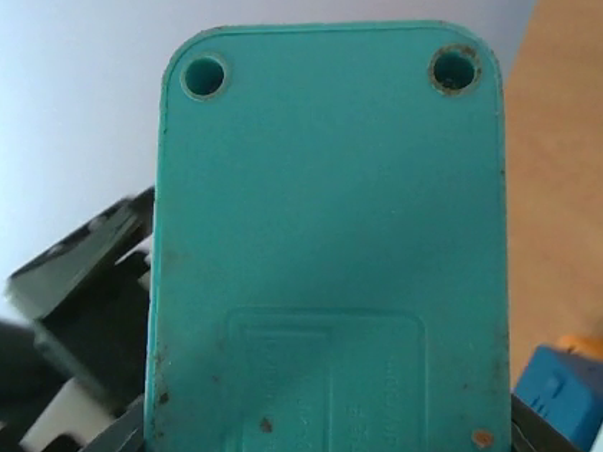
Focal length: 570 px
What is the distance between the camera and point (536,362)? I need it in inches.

about 14.1 inches

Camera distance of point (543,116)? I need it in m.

about 0.562 meters

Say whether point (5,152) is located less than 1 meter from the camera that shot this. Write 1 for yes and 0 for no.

1

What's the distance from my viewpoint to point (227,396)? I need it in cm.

about 7.9 centimeters

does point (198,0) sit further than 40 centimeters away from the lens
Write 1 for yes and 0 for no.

1

